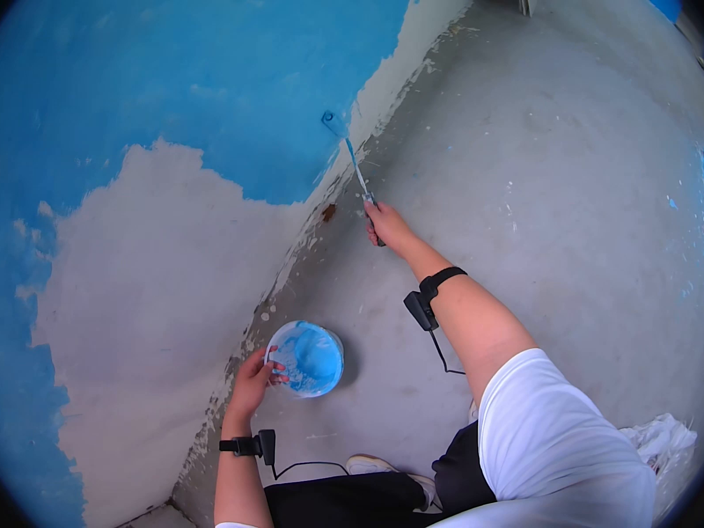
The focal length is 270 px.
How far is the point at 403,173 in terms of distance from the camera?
0.689m

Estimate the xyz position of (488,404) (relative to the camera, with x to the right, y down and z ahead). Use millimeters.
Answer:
(136, 141, 220)

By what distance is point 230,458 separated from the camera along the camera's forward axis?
13.14 inches

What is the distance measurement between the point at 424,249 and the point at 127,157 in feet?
1.479

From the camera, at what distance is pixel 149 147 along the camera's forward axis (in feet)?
0.801

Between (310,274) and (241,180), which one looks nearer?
(241,180)

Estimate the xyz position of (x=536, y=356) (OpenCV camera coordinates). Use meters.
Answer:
(0.195, 0.100, 0.227)

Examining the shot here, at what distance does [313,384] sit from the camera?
2.045 feet

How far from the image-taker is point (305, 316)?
726 millimetres

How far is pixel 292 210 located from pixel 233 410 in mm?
459

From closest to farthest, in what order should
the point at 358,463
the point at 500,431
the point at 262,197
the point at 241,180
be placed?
1. the point at 500,431
2. the point at 241,180
3. the point at 262,197
4. the point at 358,463

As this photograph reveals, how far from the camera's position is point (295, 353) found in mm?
674

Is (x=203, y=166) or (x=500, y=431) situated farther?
(x=203, y=166)

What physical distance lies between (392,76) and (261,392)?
33.00 inches

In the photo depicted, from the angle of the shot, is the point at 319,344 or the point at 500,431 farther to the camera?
the point at 319,344

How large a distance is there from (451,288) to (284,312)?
0.517 meters

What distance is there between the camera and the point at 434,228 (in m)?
0.652

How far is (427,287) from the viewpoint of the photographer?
39.3 cm

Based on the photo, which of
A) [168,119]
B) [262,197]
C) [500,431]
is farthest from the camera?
[262,197]

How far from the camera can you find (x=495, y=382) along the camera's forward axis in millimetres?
232

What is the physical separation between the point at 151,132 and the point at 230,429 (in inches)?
18.43

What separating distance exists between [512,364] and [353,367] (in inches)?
20.05

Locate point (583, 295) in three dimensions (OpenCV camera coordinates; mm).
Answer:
(617, 94, 526)
